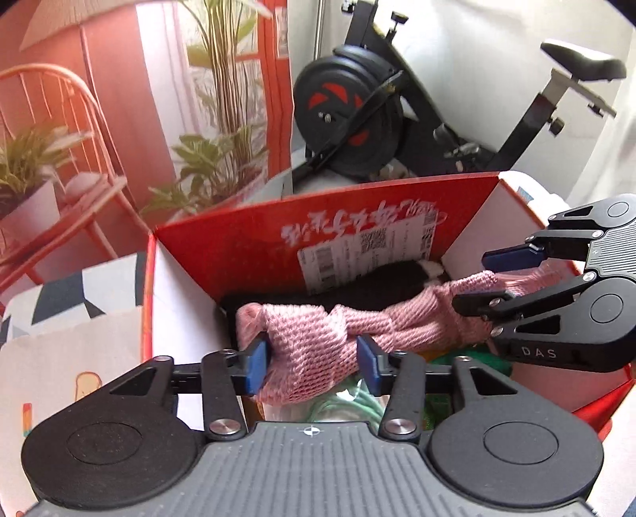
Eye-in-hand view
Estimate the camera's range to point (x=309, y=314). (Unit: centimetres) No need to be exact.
15 centimetres
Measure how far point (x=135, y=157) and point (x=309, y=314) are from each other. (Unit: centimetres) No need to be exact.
58 centimetres
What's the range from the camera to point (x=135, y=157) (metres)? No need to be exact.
0.51 metres
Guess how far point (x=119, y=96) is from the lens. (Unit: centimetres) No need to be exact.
40 centimetres
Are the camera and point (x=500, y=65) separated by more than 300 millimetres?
Yep
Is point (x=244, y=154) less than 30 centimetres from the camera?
Nope
